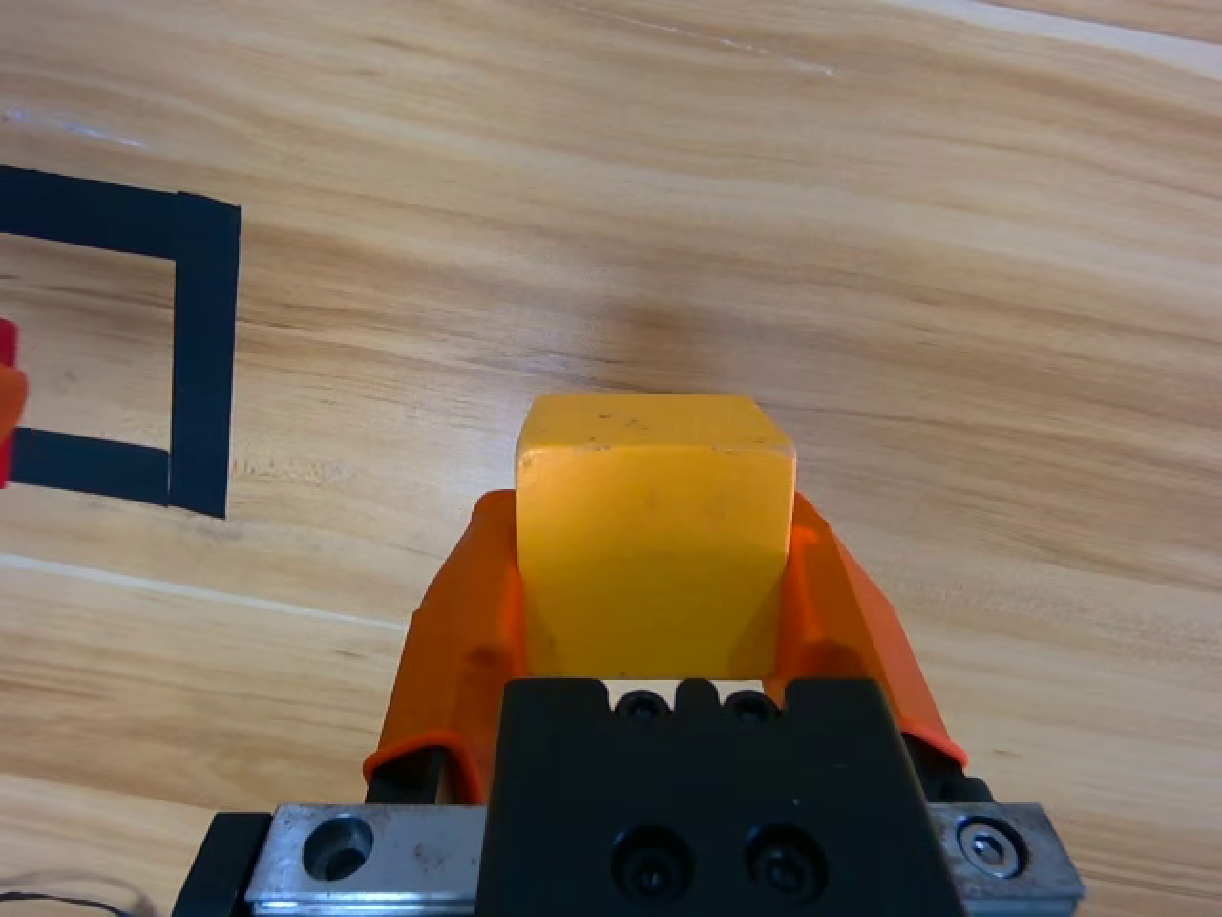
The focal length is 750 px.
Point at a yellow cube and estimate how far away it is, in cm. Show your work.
Position in the image: (655, 497)
Endpoints: (518, 535), (789, 535)
Apparent size = 789 - 518 = 271 px
Physical size ≈ 4.2 cm
Depth = focal length · physical size / apparent size = 750 · 4.2 / 271 = 11.6 cm
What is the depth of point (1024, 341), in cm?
22.9
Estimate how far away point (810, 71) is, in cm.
21.2
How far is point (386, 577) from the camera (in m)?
0.258
